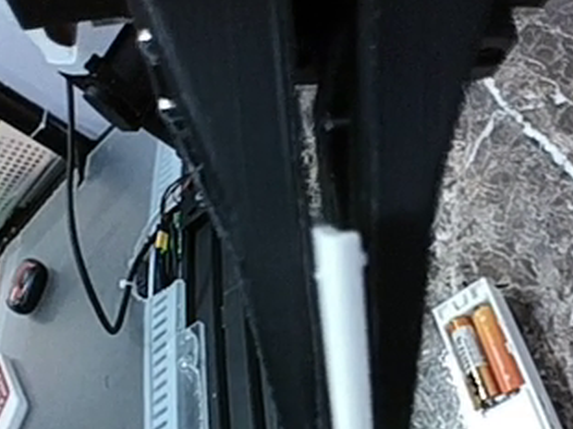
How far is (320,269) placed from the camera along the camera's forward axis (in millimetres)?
68

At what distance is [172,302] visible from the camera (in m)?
0.481

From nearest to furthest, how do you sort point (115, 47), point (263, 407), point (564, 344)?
point (564, 344), point (263, 407), point (115, 47)

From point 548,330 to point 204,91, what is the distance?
23.6 cm

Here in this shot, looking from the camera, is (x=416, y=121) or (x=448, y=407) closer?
(x=416, y=121)

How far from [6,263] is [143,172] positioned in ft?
1.168

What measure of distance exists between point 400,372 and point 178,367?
38.4 centimetres

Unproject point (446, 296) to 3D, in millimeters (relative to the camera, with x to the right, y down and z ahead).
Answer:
(80, 41, 308)

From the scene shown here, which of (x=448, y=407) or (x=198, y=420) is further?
(x=198, y=420)

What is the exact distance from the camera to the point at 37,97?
29.86 inches

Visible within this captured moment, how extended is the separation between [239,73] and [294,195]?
15mm

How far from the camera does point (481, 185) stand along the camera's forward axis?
1.072 ft

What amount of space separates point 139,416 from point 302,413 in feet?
1.334

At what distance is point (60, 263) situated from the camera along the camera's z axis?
0.701 meters

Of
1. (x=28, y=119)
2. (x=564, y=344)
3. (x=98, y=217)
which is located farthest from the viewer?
(x=28, y=119)

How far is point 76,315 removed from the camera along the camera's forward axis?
601mm

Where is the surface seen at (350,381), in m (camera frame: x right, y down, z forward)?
(0.007, 0.018, 0.068)

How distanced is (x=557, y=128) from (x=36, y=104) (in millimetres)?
654

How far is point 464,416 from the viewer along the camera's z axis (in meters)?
0.267

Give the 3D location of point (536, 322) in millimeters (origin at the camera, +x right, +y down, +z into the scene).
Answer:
(112, 47, 264)

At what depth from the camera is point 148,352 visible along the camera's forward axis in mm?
473

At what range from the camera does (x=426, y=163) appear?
0.070 m

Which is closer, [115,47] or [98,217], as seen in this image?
[115,47]
